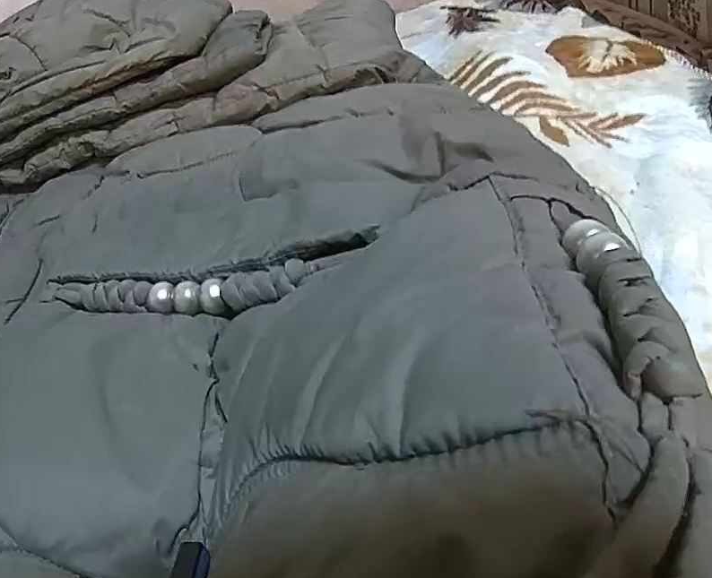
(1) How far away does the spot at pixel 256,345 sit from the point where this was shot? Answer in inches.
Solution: Close to 5.5 inches.
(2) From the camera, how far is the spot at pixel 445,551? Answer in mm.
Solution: Roughly 74 millimetres from the viewpoint.
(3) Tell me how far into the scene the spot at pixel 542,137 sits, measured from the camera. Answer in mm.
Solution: Approximately 283 millimetres.
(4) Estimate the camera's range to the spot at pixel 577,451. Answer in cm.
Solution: Maybe 8.0 centimetres.
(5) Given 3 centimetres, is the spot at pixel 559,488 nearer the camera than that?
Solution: no
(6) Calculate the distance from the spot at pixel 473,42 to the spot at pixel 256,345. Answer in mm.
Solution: Approximately 361 millimetres.
